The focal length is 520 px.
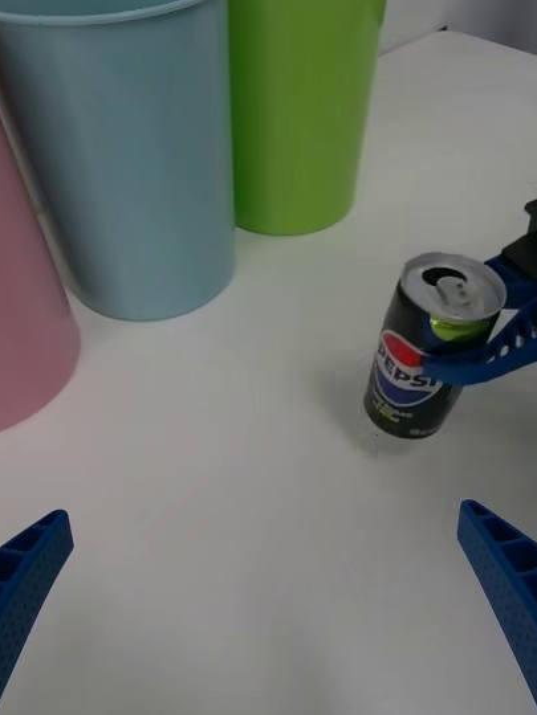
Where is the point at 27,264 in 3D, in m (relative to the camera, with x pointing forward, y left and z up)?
(0.296, 0.137, 0.053)

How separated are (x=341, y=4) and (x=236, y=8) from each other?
7.1cm

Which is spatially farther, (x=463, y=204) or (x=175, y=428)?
(x=463, y=204)

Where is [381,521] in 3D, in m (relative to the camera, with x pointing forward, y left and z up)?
(0.320, -0.070, -0.102)

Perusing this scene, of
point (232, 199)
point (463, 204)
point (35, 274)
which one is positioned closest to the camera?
point (35, 274)

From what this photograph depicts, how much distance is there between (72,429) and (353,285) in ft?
0.836

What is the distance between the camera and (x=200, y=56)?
0.292 meters

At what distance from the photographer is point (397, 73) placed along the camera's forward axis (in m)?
0.729

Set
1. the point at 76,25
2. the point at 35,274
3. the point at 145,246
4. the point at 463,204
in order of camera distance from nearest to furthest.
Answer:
the point at 76,25 → the point at 35,274 → the point at 145,246 → the point at 463,204

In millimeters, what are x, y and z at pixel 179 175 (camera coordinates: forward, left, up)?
(332, 56, 115)

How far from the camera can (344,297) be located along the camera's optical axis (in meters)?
0.441

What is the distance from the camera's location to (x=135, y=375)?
0.377 meters

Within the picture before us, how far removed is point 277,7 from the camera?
343mm

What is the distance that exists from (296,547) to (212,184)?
244 millimetres

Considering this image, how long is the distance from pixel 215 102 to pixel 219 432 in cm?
20.9

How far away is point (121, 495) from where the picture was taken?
317 millimetres

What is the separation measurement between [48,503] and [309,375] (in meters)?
0.195

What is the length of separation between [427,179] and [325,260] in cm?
18.3

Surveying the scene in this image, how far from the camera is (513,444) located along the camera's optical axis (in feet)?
1.190

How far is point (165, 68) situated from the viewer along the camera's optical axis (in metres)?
0.279

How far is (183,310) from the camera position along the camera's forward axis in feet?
1.360

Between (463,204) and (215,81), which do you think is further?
(463,204)

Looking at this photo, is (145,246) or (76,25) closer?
(76,25)
